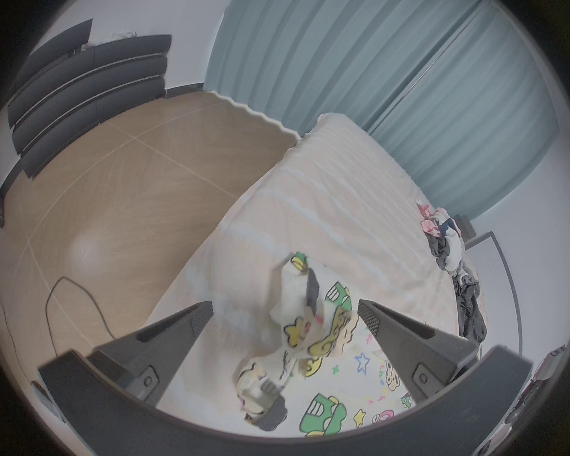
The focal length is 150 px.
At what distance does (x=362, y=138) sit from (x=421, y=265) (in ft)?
2.35

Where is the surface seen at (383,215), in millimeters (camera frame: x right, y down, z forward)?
(239, -30, 334)

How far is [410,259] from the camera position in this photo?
0.30 meters

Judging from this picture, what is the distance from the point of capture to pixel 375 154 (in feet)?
2.19

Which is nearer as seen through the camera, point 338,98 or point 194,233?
point 194,233

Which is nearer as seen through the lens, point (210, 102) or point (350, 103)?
point (350, 103)

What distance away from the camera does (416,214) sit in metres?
0.51

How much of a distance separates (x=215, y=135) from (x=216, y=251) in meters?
1.03

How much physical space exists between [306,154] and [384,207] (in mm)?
244

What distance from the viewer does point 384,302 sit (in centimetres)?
19.2

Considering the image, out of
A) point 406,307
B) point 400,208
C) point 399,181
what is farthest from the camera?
point 399,181

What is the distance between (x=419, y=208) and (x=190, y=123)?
1470 mm

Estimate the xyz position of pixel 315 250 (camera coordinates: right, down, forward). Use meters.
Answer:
(0.037, 0.028, 0.186)

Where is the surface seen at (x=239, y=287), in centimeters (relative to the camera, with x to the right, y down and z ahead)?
(-4.1, 5.3, 13.0)

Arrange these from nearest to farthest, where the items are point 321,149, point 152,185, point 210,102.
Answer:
point 321,149, point 152,185, point 210,102

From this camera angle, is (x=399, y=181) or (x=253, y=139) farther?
(x=253, y=139)

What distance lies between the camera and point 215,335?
10.0 centimetres

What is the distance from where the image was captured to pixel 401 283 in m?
0.24

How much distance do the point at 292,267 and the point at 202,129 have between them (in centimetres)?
114.2

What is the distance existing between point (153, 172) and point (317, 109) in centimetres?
129.0

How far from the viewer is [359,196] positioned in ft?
1.05

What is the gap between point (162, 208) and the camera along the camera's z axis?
514 millimetres

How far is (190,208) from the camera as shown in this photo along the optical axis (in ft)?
1.89
